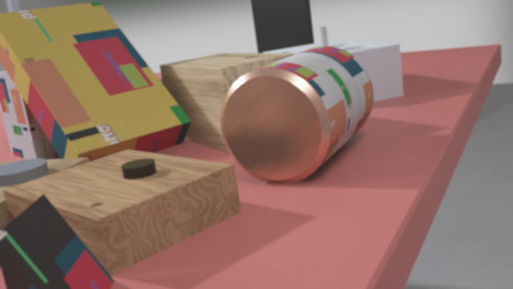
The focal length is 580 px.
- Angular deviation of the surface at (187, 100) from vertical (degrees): 0
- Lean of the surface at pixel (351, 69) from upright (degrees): 35
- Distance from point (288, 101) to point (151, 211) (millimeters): 110
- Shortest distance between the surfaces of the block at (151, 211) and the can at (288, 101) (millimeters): 32
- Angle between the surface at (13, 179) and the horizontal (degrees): 90
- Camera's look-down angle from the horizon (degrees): 14
